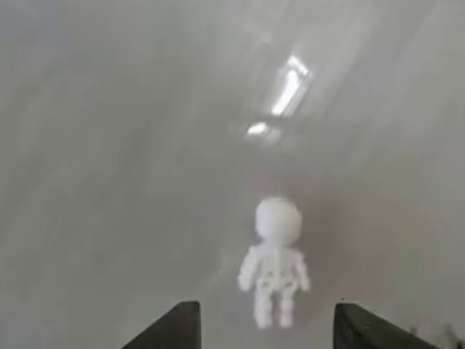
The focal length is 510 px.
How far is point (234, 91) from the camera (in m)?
0.132
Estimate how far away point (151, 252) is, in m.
0.139
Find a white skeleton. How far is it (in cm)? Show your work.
Pixel: (272, 272)
Edge pixels: (243, 267), (304, 259)
Apparent size = √((304 − 243)² + (267 − 259)²) = 62 px
Physical size ≈ 1.7 cm
Depth = focal length × physical size ÷ apparent size = 510 × 1.7 ÷ 62 = 14.0 cm
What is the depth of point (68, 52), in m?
0.125
